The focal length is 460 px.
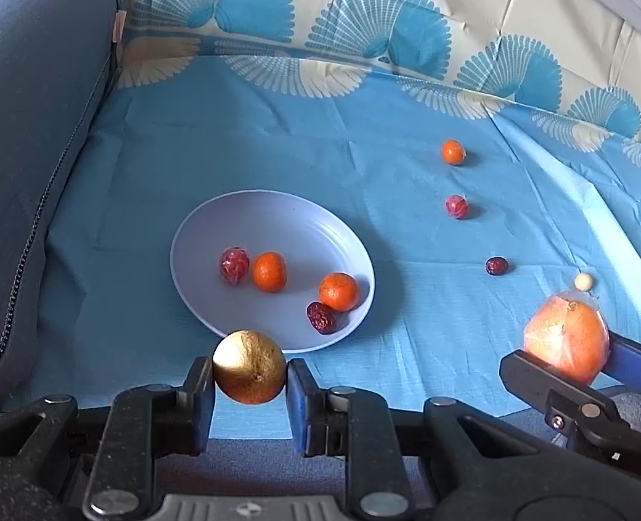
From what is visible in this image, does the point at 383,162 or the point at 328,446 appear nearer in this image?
the point at 328,446

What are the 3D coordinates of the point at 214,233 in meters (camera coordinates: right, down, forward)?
(-0.106, -0.027, 0.452)

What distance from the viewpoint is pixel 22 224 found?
0.338m

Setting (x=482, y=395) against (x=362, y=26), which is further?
(x=362, y=26)

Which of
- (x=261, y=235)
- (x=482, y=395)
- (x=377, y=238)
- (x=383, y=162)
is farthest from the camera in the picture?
(x=383, y=162)

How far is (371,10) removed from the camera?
0.697 meters

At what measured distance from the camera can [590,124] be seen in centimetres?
89.4

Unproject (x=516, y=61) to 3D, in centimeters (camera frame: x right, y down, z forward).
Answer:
(40.1, -38.6, 79.3)

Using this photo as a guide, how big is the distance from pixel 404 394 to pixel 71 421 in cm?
35.8

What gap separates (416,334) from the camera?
45.2 cm

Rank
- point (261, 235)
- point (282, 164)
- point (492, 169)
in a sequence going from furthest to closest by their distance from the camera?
point (492, 169) → point (282, 164) → point (261, 235)

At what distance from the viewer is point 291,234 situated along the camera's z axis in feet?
1.595

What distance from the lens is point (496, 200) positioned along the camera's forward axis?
2.096ft

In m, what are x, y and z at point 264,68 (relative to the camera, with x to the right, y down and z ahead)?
(-0.084, -0.315, 0.702)

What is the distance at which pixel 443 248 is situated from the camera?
0.544m

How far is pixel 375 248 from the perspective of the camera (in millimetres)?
518

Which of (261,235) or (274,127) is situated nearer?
(261,235)

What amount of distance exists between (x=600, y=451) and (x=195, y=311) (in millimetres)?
323

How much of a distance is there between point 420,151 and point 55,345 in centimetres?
55.0

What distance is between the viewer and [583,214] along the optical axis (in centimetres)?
68.1

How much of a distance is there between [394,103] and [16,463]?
0.762 meters

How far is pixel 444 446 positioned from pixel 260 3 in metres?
0.740

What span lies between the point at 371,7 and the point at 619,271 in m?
0.586
